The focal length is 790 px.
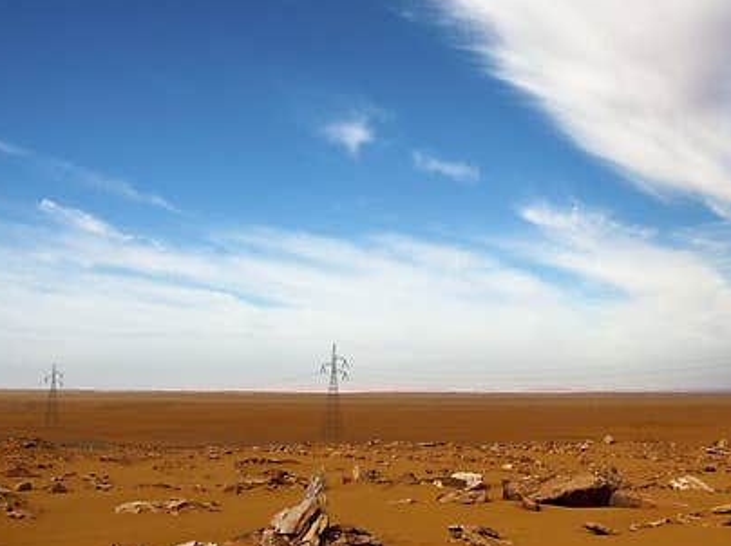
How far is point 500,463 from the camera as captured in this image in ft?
83.9

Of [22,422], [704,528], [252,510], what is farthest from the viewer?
[22,422]

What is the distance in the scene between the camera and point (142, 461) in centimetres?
2971

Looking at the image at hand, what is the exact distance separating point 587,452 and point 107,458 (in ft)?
58.9

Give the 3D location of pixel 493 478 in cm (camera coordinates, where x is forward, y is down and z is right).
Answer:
(2161, 574, 361)

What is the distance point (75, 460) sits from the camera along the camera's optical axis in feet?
98.9

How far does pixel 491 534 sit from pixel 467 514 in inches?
91.8

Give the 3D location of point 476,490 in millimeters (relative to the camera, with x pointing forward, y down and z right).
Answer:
(18214, 5117, 2663)

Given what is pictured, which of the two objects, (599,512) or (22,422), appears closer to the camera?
(599,512)

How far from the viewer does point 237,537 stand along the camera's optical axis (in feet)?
44.4

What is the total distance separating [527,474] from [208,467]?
11575mm

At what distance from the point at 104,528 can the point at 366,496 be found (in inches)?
235

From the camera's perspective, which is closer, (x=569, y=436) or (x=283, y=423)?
(x=569, y=436)

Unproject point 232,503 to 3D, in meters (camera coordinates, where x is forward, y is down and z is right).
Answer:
(18.36, 5.20, -2.84)

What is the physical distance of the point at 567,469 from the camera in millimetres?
23449

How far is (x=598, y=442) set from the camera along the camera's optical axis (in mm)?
37753

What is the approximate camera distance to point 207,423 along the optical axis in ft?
252

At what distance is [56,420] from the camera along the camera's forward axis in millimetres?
81563

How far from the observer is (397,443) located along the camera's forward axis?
38095 millimetres

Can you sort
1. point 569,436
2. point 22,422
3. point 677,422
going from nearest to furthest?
point 569,436 < point 677,422 < point 22,422

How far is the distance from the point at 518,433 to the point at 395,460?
30.2 meters

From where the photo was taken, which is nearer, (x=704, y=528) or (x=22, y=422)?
(x=704, y=528)

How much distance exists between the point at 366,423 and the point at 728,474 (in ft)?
198
